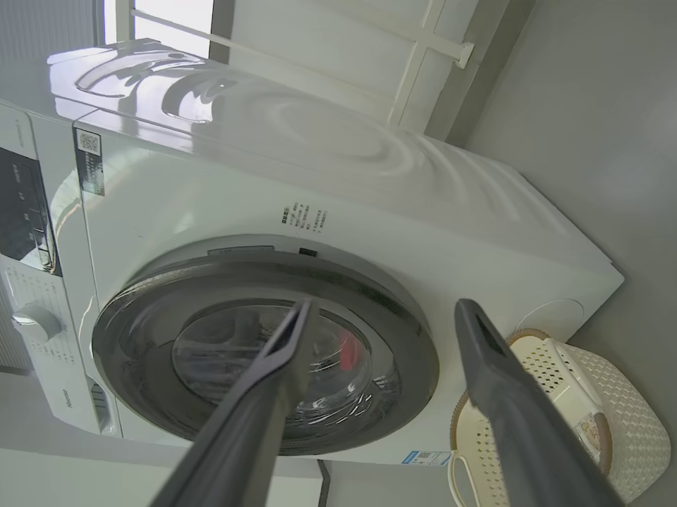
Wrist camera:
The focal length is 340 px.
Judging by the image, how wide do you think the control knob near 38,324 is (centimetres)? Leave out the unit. 5.7
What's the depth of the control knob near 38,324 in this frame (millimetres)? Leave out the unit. 435
